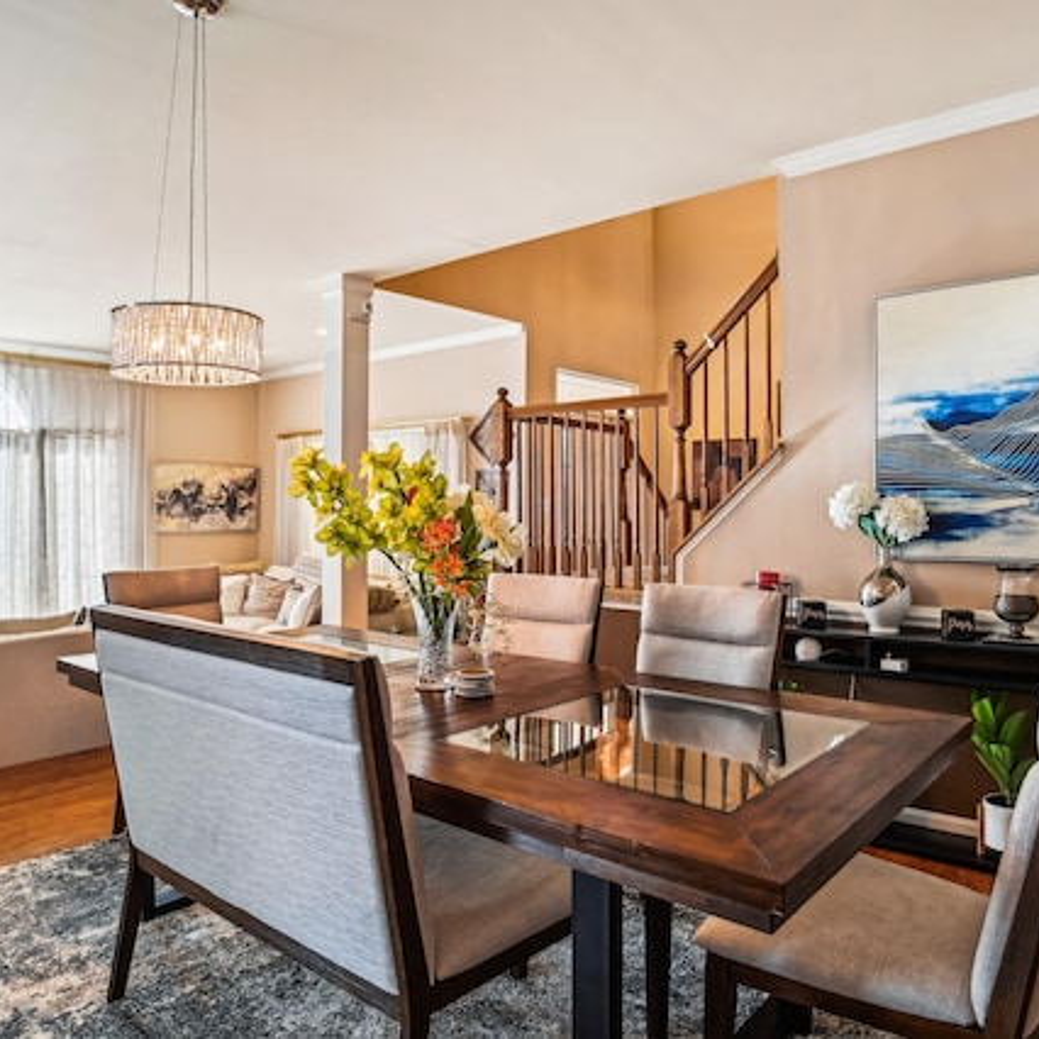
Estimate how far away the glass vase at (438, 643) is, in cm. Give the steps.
Endpoints: (434, 597), (434, 691)
Actual size ≈ 24.7 cm
Size in pixels = 691 - 597 = 94 px
Focal length ≈ 820 px
Distance from the camera = focal length * actual size / size in pixels = 820 * 24.7 / 94 = 215.5 cm
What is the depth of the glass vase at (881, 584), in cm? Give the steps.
Endpoints: (892, 549), (864, 620)
Actual size ≈ 27.9 cm
Size in pixels = sqrt((892 - 864)^2 + (620 - 549)^2) = 76 px
Distance from the camera = focal length * actual size / size in pixels = 820 * 27.9 / 76 = 301.0 cm
